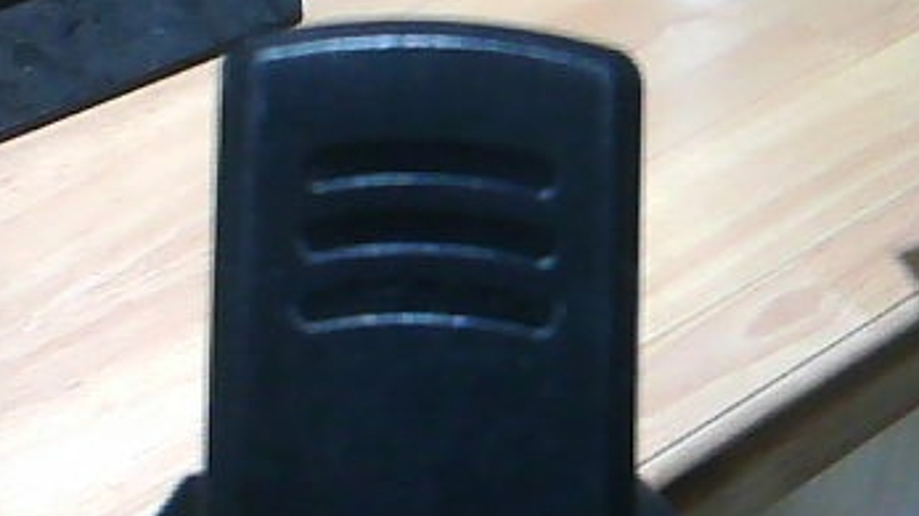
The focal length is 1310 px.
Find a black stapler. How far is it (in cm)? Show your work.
Location: (422, 448)
Edges: (207, 471), (633, 479)
Size in pixels = sqrt((633 - 207)^2 + (479 - 471)^2) = 426 px
Physical size ≈ 3.1 cm
Depth = focal length * physical size / size in pixels = 1310 * 3.1 / 426 = 9.5 cm
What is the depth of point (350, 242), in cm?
9.5
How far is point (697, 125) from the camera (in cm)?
59.3
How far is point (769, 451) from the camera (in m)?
0.501
